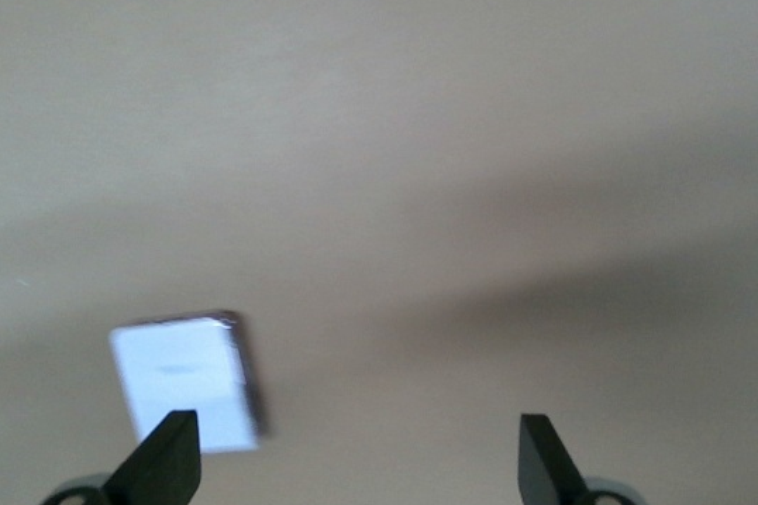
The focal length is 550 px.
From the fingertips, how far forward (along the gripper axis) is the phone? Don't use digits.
six inches
